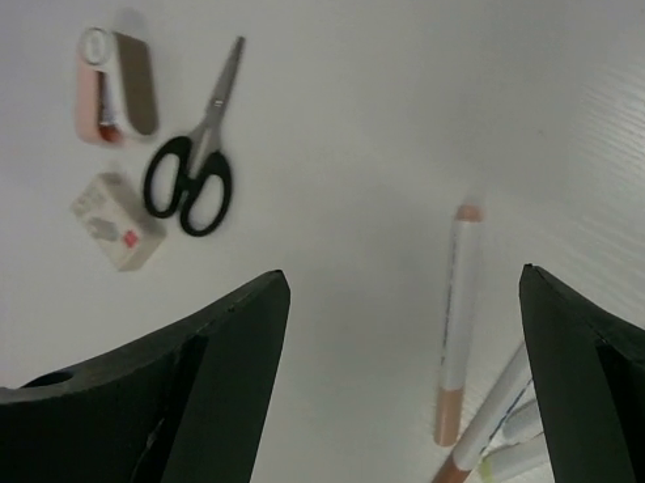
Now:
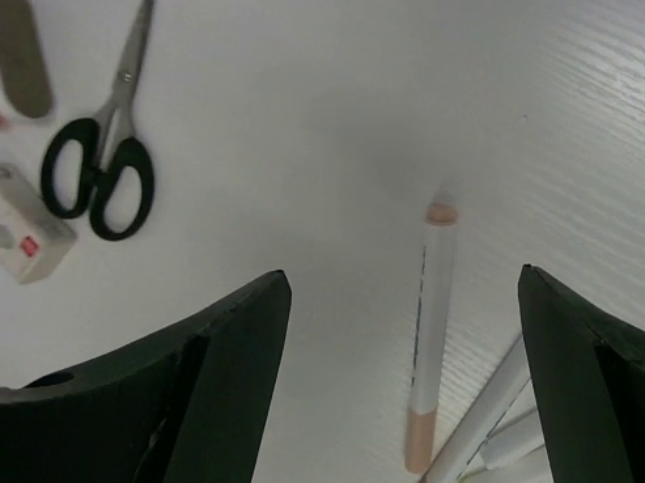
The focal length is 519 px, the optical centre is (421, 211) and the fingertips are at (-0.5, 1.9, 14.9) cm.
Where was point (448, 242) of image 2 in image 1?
[475, 237]
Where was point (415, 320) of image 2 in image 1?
[446, 305]
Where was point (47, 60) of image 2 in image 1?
[157, 90]
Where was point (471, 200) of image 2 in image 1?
[495, 203]
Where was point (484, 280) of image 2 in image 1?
[506, 271]
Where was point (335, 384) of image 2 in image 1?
[375, 363]
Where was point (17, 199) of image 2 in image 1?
[123, 201]
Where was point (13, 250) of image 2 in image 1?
[117, 242]
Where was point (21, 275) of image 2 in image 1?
[120, 263]
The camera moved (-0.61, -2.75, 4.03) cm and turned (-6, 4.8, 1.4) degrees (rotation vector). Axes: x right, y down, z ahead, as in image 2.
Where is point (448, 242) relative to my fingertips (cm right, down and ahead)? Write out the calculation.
Match in image 1: (475, 237)
Lens distortion: small
Without the rotation = (475, 237) rotated by (6, -4.8, -1.4) degrees = (431, 182)
Parallax in y = 182 - 242 = -60 px
Pixels from centre = 182 - 211 = -29 px
Depth = (focal length * move down - pixels from centre * move ahead) / parallax = (519 * (-2.75) - (-29) * 4.03) / (-60) = (-1427.25 - (-116.87)) / (-60) = -1310.38 / (-60) = 21.8 cm
Right of the camera = (x - centre x) * depth / focal length = (448 - 421) * 21.8 / 519 = 1.1 cm
Down from the camera = (y - centre y) * depth / focal length = (242 - 211) * 21.8 / 519 = 1.3 cm
From the fingertips = (right, down, depth) - fingertips = (1.1, 1.3, 21.8) - (-0.5, 1.9, 14.9) = (1.6, -0.6, 6.9) cm
If I closed now, would that point be between the fingertips? no
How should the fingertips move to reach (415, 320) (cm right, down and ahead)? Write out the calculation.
Match in image 1: (446, 305)
Lens distortion: small
Without the rotation = (446, 305) rotated by (6, -4.8, -1.4) degrees = (404, 250)
Parallax in y = 250 - 320 = -70 px
Pixels from centre = 250 - 211 = 39 px
Depth = (focal length * move down - pixels from centre * move ahead) / parallax = (519 * (-2.75) - 39 * 4.03) / (-70) = (-1427.25 - 157.17) / (-70) = -1584.42 / (-70) = 22.6 cm
Right of the camera = (x - centre x) * depth / focal length = (415 - 421) * 22.6 / 519 = -0.3 cm
Down from the camera = (y - centre y) * depth / focal length = (320 - 211) * 22.6 / 519 = 4.7 cm
From the fingertips = (right, down, depth) - fingertips = (-0.3, 4.7, 22.6) - (-0.5, 1.9, 14.9) = (0.2, 2.8, 7.7) cm
If I closed now, would that point be between the fingertips? no
